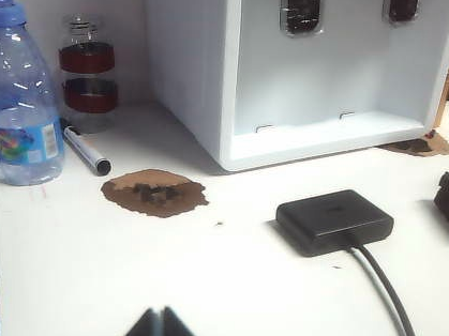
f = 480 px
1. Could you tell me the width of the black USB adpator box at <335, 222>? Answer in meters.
Roughly 0.076 m.
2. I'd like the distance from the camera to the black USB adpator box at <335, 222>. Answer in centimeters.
Roughly 36.8 cm.
